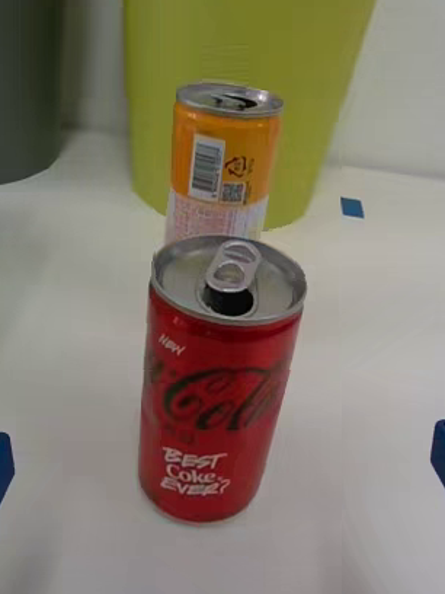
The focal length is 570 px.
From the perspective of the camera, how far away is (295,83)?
0.39 metres

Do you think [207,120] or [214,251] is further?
[207,120]

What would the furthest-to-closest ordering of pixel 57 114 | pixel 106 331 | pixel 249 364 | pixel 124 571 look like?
pixel 57 114 → pixel 106 331 → pixel 124 571 → pixel 249 364

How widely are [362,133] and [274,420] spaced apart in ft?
1.41

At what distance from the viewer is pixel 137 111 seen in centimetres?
42.9

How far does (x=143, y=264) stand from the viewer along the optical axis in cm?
38.8

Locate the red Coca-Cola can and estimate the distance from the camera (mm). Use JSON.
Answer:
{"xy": [221, 380], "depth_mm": 181}

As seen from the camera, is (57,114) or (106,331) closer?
(106,331)

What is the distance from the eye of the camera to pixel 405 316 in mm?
373

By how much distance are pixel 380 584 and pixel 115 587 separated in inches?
3.92

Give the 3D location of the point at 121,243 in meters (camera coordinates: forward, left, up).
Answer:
(0.407, 0.072, 0.038)

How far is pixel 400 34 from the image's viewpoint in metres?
0.51

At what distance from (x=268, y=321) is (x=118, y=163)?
0.39m

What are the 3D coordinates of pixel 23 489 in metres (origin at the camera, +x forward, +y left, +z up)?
(0.235, 0.081, -0.079)

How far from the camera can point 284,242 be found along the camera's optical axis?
1.444ft

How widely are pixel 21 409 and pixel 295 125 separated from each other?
267 millimetres

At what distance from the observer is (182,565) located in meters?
0.22

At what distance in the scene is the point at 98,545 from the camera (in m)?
0.22
